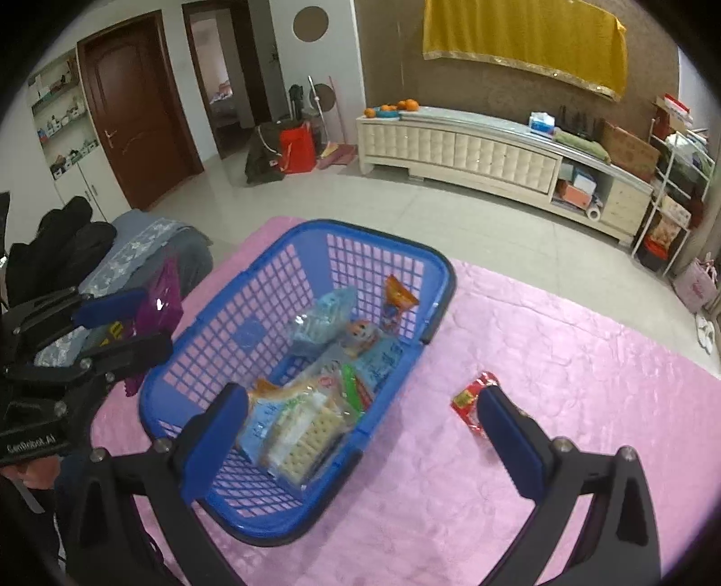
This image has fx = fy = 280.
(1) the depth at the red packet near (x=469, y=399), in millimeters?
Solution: 260 millimeters
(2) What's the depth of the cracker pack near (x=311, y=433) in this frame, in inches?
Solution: 8.6 inches
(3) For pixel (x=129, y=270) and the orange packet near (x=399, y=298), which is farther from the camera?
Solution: pixel (x=129, y=270)
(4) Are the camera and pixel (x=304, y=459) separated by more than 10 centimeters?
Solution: yes
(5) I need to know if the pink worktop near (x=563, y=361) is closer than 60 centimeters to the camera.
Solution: yes
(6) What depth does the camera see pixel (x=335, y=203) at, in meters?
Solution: 1.387 meters
